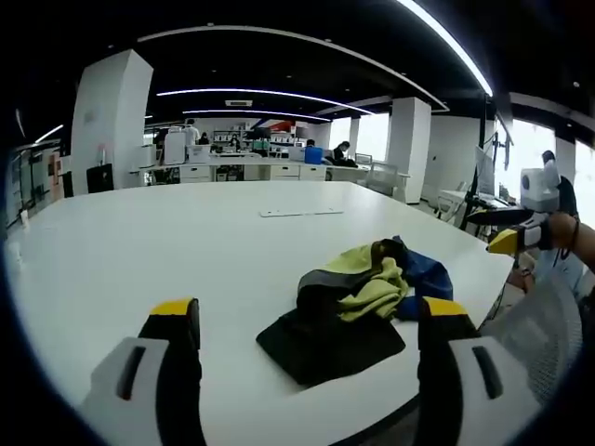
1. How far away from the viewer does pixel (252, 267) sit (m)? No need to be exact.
0.35 m.
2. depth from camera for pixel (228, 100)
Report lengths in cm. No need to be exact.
It's 528 cm away.
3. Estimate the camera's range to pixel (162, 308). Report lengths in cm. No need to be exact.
Around 7 cm.
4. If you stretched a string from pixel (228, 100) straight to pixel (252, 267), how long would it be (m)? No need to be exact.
Looks like 6.79 m.
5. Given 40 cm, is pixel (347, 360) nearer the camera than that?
yes
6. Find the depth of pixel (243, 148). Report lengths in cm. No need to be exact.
Approximately 560 cm.
